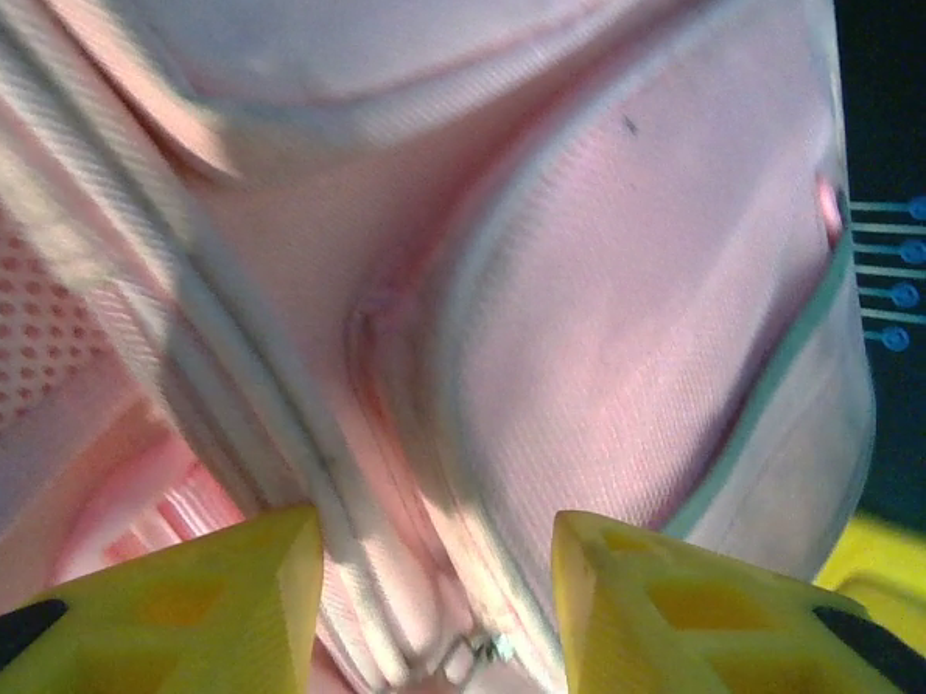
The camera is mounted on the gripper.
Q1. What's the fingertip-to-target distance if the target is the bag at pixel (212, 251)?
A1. 5.5 centimetres

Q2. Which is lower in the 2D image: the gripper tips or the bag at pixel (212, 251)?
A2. the gripper tips

